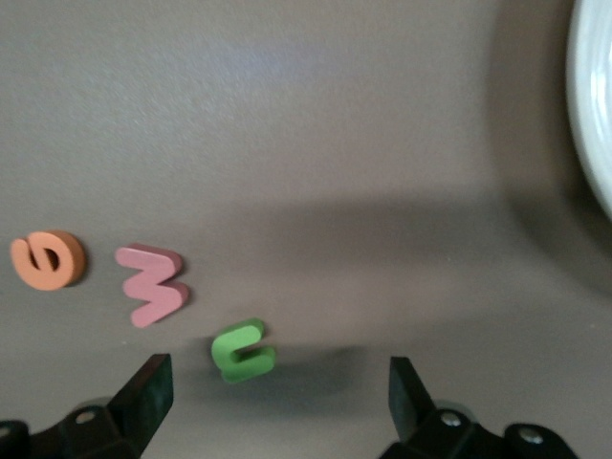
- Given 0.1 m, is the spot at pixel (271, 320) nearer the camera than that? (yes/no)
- no
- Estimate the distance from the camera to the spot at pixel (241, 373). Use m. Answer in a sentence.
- It's 0.160 m away.
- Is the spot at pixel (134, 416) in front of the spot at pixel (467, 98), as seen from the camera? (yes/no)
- yes
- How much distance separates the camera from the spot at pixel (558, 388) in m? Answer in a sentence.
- I'd say 0.166 m.
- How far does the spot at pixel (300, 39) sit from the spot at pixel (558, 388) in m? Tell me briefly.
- Approximately 0.188 m.
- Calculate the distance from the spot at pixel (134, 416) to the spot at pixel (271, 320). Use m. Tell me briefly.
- About 0.065 m apart.
